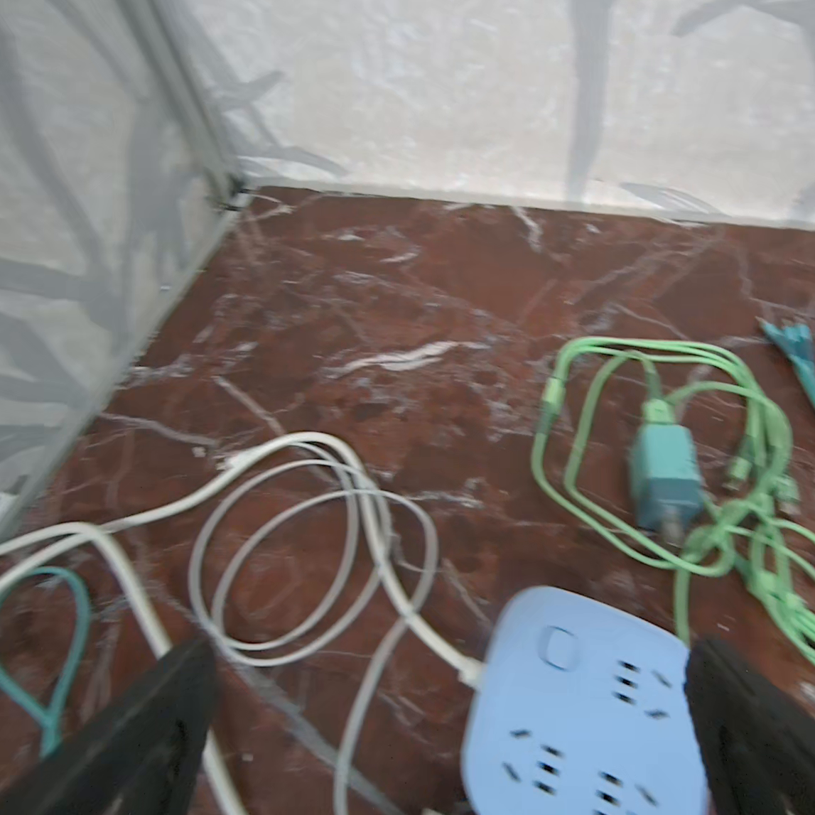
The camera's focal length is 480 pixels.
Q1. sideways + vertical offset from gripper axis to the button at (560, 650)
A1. Right 0.055m, down 0.118m.

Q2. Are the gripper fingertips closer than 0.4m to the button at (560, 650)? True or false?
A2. True.

